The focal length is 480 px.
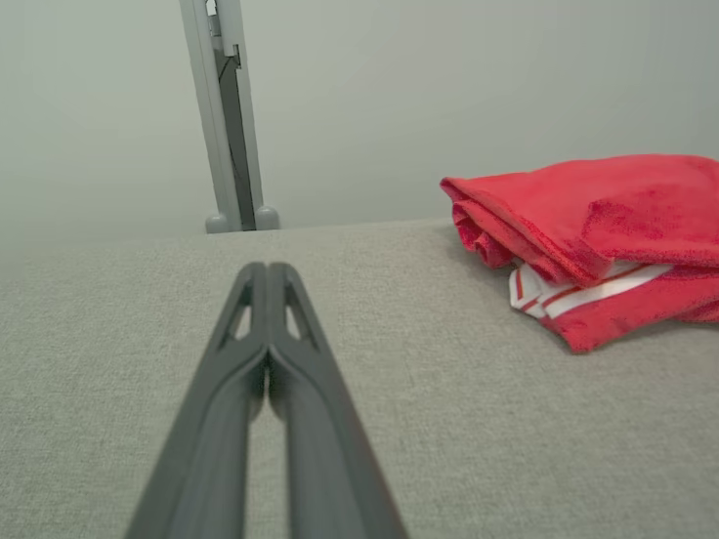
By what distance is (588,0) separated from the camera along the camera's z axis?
693mm

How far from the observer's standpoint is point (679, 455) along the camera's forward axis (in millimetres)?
245

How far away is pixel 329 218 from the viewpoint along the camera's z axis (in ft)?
2.702

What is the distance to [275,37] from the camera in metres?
0.662

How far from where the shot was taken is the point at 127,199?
0.741 meters

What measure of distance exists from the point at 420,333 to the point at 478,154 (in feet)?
1.795

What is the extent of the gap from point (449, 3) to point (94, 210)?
632 millimetres

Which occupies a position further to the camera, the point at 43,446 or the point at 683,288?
the point at 683,288

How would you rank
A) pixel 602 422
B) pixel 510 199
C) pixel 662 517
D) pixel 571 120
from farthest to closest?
pixel 571 120 → pixel 510 199 → pixel 602 422 → pixel 662 517

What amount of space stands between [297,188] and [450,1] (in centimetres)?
34.7

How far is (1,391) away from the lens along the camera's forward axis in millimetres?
256

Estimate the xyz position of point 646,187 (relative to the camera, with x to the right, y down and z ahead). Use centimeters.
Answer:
(18.2, -5.3, 34.0)

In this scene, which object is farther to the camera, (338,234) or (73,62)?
(73,62)

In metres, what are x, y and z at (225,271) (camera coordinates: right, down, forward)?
(-0.111, 0.002, 0.382)

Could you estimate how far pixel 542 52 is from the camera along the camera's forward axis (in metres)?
0.721

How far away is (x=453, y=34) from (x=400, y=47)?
0.076m

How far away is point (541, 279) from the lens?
12.75 inches
